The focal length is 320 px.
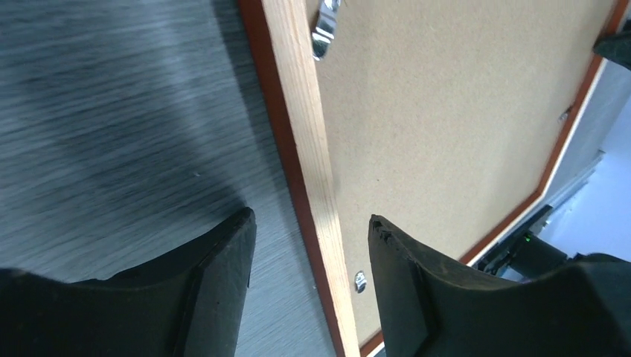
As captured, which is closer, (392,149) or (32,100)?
(32,100)

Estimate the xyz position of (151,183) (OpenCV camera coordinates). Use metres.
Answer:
(-0.060, 0.002, 0.116)

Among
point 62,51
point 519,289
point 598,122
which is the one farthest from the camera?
point 598,122

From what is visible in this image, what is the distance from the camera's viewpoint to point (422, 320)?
0.241 feet

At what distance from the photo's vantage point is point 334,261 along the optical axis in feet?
0.616

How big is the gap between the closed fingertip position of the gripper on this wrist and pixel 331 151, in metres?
0.035

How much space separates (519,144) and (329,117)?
245 mm

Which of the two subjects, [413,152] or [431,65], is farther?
[413,152]

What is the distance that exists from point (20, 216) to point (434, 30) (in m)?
0.183

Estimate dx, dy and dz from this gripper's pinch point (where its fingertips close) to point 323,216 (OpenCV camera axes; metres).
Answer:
(0.007, 0.000, 0.011)

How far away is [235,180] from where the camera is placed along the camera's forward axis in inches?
5.43

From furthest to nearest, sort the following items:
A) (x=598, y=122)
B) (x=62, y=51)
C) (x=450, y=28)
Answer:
(x=598, y=122)
(x=450, y=28)
(x=62, y=51)

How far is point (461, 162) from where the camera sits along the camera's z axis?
0.817ft

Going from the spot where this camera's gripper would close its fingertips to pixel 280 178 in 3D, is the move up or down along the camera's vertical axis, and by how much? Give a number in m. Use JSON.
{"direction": "up", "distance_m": 0.019}

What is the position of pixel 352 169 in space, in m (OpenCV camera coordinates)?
(0.020, -0.005, 0.175)

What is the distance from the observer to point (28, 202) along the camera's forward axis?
96mm

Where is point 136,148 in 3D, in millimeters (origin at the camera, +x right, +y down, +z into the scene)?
(-60, -10, 107)

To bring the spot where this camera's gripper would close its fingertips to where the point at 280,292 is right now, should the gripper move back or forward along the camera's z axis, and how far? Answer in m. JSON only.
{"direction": "forward", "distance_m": 0.050}

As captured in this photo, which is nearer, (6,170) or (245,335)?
(6,170)

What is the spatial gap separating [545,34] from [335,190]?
19.7cm

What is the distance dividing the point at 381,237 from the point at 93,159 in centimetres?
9.9

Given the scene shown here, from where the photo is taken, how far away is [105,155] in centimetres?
10.3

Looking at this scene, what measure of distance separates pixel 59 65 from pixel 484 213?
36.1cm

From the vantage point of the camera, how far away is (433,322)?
2.66 inches

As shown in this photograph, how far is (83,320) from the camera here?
0.146 ft

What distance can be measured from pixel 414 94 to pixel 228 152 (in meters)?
0.107

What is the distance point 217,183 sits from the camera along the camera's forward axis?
13.3 centimetres
